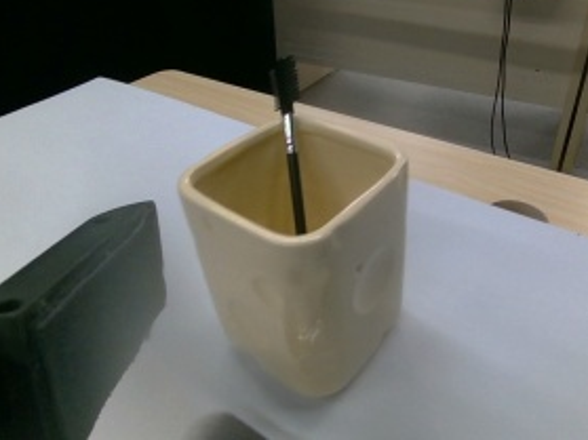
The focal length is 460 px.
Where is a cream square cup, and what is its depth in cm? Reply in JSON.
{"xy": [306, 287], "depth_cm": 17.4}
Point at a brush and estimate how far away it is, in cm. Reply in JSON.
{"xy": [283, 74], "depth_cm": 23.1}
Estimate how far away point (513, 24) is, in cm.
129.3
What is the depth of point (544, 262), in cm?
29.4
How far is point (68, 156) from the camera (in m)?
0.438
